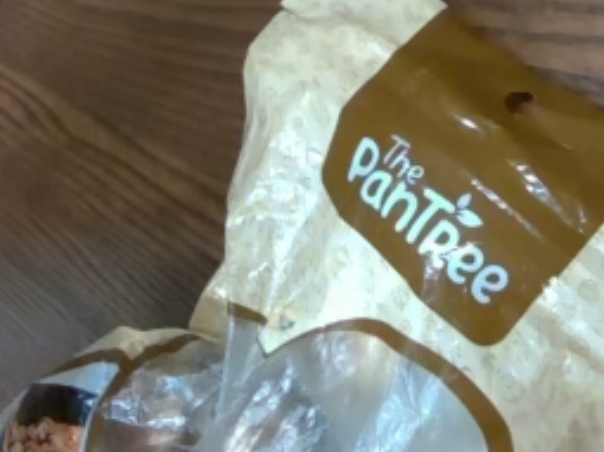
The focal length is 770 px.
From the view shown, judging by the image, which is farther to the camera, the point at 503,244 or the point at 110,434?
the point at 110,434

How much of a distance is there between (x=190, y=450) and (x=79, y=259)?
114 mm

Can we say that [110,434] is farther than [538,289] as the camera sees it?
Yes

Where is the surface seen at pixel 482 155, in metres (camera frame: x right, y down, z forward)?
(0.045, -0.018, 0.186)

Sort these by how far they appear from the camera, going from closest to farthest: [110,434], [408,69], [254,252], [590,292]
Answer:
[590,292]
[408,69]
[254,252]
[110,434]

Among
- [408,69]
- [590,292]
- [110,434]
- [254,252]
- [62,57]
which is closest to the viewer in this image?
[590,292]

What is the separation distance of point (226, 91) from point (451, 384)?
14.3 centimetres

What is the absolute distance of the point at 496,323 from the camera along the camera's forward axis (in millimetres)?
184

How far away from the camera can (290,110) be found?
0.212 metres

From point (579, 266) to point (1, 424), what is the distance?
18.5 cm

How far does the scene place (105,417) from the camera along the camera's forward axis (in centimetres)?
25.8

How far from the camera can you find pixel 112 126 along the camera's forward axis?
32.0 centimetres

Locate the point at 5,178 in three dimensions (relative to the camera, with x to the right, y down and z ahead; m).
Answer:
(-0.135, -0.023, 0.366)

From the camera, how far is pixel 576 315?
179 millimetres

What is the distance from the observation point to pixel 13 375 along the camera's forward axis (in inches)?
14.04

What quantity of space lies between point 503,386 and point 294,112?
0.090m

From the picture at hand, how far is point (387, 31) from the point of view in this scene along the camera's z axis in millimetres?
206

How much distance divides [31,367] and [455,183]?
0.233 metres

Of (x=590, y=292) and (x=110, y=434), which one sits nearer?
(x=590, y=292)

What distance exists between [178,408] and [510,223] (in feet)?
0.416

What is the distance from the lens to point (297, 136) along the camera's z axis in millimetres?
212

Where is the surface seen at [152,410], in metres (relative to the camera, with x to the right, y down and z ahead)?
(-0.046, 0.058, 0.255)

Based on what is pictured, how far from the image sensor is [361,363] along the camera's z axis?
20.0 centimetres
